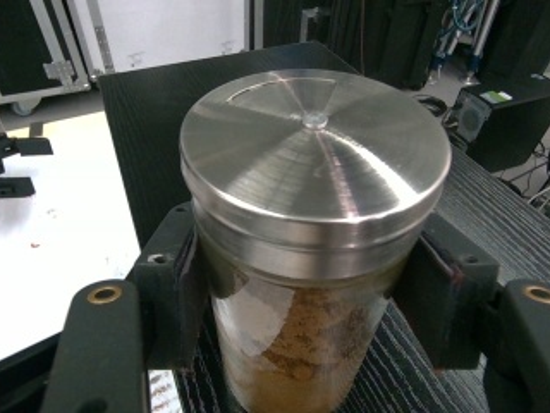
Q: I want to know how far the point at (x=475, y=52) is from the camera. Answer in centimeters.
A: 210.0
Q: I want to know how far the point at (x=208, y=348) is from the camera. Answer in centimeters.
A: 14.0
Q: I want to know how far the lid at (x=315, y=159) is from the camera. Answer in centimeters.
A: 5.5
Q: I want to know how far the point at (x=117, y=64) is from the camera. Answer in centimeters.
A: 184.1
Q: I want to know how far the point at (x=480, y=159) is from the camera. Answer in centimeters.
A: 153.9
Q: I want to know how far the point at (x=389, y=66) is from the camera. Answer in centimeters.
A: 191.5
